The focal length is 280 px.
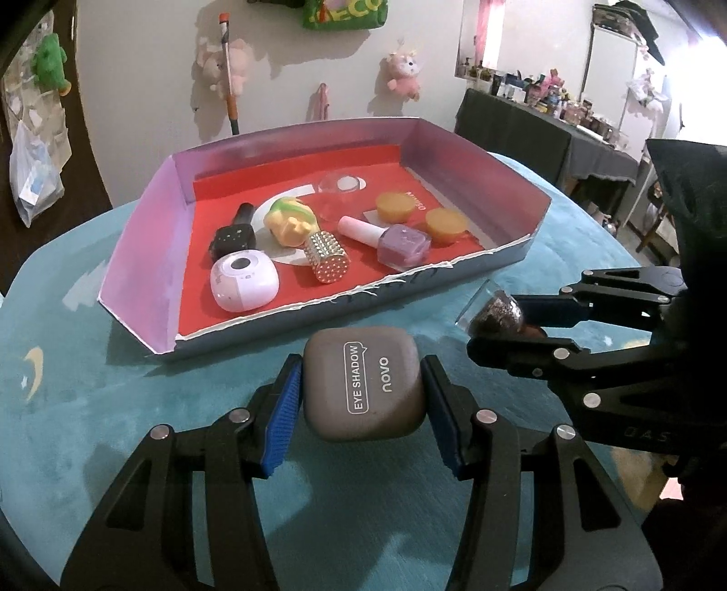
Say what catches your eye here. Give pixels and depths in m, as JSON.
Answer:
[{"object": "grey eyeshadow case", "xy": [366, 393], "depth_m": 0.101}, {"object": "purple polish bottle", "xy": [402, 243], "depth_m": 0.206}, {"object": "red-floored tray", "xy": [141, 255], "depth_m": 0.152}]

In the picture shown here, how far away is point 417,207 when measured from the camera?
27.5cm

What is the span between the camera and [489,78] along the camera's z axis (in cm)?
104.1

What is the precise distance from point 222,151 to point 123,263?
0.19m

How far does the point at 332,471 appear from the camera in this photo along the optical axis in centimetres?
11.9

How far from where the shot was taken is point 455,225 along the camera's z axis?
229mm

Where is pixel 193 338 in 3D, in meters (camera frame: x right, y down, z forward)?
(-0.085, 0.024, 0.123)

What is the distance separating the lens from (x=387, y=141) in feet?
1.06

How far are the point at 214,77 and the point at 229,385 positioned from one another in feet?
3.58

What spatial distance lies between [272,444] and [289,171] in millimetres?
294

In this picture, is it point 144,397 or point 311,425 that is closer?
point 311,425

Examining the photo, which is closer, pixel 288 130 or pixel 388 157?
pixel 288 130

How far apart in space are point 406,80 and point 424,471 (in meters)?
1.32

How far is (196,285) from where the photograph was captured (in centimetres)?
19.3

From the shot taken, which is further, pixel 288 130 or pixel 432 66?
pixel 432 66

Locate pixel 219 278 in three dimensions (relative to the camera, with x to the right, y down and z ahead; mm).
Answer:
(-90, -8, 163)

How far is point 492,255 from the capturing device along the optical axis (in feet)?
0.60

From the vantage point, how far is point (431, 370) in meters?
0.10
